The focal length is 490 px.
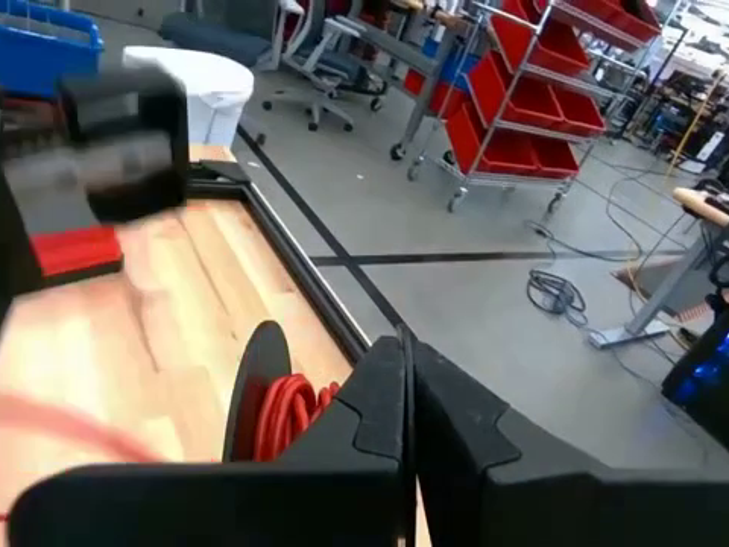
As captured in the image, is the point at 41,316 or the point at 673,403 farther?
the point at 673,403

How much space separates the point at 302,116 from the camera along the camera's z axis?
3655 millimetres

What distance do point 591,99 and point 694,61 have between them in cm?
244.2

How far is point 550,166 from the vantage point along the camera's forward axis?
339.5 centimetres

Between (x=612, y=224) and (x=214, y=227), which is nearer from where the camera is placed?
(x=214, y=227)

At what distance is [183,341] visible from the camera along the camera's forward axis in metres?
0.448

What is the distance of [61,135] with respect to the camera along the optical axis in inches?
5.79

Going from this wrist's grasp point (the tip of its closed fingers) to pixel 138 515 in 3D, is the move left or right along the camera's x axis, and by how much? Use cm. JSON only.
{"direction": "left", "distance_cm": 2.6}

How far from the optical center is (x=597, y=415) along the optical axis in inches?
72.49

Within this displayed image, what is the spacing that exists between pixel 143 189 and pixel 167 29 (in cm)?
267.8

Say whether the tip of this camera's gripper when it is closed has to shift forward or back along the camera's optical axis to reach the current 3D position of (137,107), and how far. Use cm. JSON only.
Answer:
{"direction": "forward", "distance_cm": 3.9}

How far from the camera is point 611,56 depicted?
3272 mm

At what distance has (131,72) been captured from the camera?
15.2 centimetres

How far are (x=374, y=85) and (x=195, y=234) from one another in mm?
3918

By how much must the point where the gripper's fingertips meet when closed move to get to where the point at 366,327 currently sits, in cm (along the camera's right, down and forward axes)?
(-0.1, 18.1, 171.1)

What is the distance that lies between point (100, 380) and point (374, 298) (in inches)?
64.30

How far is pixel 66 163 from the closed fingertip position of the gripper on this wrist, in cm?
12.1

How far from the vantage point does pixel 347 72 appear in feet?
11.333

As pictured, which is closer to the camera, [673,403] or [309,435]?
[309,435]

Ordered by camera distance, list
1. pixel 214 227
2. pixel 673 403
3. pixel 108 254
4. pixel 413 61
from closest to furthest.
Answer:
pixel 108 254, pixel 214 227, pixel 673 403, pixel 413 61

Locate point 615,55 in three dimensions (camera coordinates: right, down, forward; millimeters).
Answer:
(1682, -1457, 3284)

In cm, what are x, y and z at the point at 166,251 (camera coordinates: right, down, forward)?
(-22.3, -2.5, 55.0)

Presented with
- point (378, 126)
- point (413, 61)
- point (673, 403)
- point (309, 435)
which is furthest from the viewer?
point (378, 126)

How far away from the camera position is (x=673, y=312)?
278.1cm

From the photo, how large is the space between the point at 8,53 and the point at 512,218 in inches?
111.05

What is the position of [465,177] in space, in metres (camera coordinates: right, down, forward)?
(0.623, -0.593, 3.038)

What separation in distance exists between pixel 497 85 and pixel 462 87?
0.308 meters
